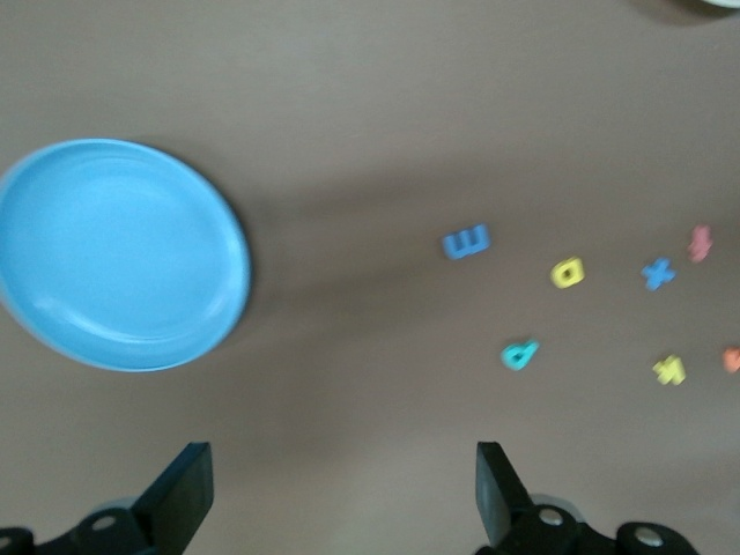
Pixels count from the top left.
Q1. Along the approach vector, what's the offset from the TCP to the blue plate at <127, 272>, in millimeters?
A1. approximately 224 mm

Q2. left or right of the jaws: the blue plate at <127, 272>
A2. left

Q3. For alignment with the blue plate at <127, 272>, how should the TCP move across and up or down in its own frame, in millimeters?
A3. 202 mm to the left, 52 mm up

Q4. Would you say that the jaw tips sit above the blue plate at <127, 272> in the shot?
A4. no

